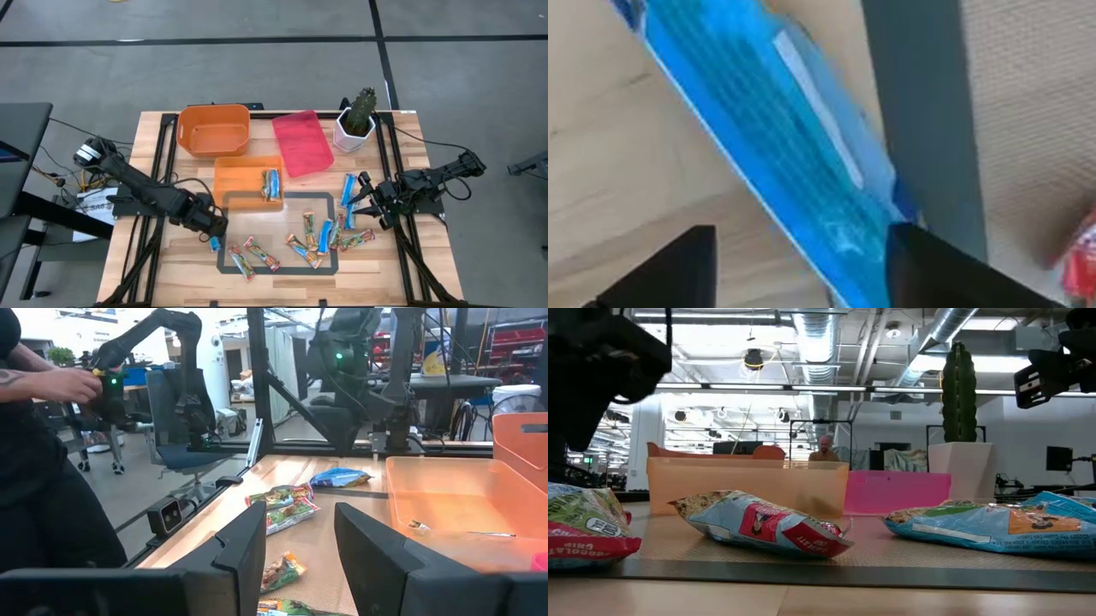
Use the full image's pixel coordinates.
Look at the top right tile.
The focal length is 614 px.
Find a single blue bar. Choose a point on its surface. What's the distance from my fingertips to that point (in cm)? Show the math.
Where the fingertips would meet: pixel (807, 255), depth ≈ 11.0 cm
Single blue bar: pixel (766, 133), depth ≈ 14.4 cm
Forward = object depth − fingertip depth = 14.4 − 11.0 = 3.4 cm
Right of the fingertips ≈ -0.7 cm
Down from the fingertips ≈ -2.3 cm
Distance = √(forward² + right² + down²) = √(3.4² + (-0.7)² + (-2.3)²) = 4.2 cm
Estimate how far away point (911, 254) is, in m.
0.091
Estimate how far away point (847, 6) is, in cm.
15.7
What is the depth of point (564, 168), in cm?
16.7
